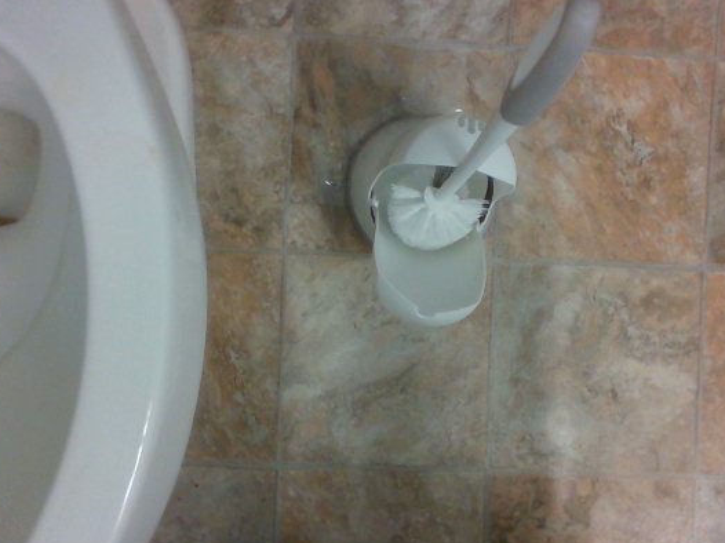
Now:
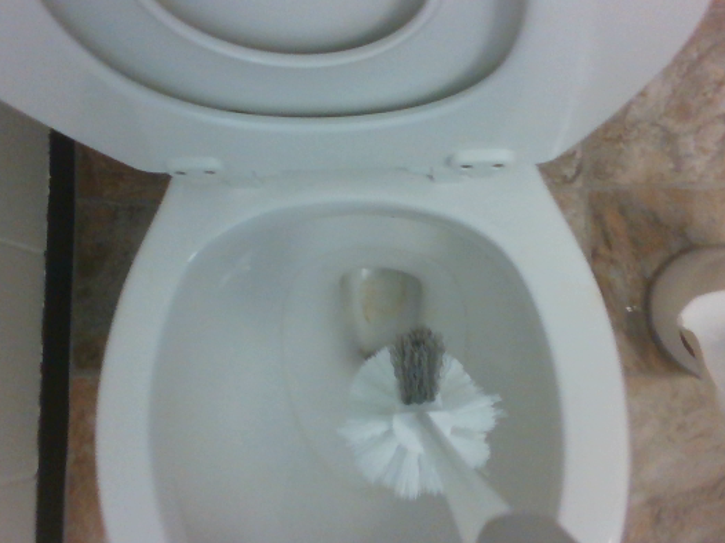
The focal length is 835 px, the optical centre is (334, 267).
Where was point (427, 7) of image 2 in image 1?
out of view
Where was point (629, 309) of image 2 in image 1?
[328, 181]
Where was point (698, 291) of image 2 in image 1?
[385, 162]
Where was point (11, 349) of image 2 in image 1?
out of view
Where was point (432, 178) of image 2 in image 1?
out of view
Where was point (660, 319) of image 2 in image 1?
[357, 192]
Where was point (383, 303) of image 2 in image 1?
[12, 151]
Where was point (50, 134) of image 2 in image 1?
out of view
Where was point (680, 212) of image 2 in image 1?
[396, 74]
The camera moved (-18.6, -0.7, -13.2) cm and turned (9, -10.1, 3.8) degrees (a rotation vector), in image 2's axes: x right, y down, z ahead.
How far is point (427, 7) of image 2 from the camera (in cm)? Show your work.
Same point in image 1: out of view, so can't triangulate
Depth by eye ≈ 37.9 cm
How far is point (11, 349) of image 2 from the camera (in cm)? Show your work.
Same point in image 1: out of view, so can't triangulate
Depth by eye ≈ 84.0 cm
